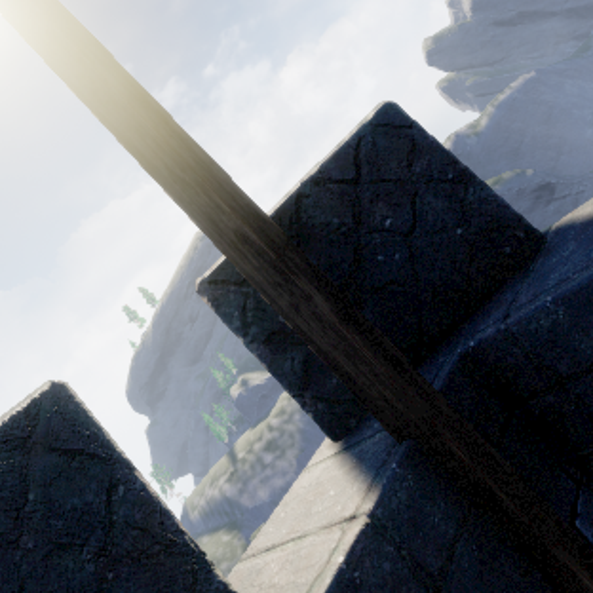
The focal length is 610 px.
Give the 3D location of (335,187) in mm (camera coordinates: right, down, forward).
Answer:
(175, -554, 3005)

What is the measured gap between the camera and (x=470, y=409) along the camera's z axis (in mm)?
2590

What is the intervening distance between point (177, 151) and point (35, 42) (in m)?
0.83

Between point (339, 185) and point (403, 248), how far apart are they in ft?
1.38

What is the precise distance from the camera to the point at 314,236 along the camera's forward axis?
3.01 metres

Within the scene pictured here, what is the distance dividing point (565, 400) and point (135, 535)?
1.65 metres

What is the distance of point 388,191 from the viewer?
3.01 m

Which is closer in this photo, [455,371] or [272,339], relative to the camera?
[455,371]

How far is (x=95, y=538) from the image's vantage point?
190cm

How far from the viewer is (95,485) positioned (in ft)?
6.43

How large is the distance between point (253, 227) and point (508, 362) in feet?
3.70

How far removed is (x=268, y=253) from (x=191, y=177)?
1.38 ft

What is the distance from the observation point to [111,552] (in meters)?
1.91

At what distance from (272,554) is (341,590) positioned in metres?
0.62

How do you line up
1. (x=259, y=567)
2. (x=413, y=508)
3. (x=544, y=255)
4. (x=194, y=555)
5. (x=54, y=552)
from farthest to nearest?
(x=544, y=255)
(x=259, y=567)
(x=413, y=508)
(x=194, y=555)
(x=54, y=552)

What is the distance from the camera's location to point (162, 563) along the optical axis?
6.49ft

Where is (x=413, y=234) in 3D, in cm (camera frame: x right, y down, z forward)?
(53, -32, 302)

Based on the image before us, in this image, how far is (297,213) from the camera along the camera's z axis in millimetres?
3008

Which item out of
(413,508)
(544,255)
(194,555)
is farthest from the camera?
(544,255)

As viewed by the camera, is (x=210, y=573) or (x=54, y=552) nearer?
(x=54, y=552)

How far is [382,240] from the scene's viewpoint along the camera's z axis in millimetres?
3016

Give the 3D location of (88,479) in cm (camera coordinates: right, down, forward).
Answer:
(-66, 55, 196)

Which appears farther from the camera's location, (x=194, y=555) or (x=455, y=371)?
(x=455, y=371)
